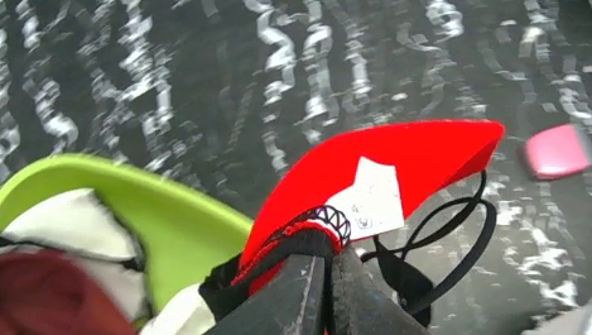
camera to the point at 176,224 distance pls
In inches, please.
18.8 inches from the camera.
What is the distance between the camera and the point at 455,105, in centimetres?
50.9 centimetres or so.
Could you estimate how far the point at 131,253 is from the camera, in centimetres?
43.4 centimetres or so.
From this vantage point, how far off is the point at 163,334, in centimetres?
The depth is 39.4 centimetres.
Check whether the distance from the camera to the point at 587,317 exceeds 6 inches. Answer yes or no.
Yes.
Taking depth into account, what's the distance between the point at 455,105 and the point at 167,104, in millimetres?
It comes to 273 millimetres.
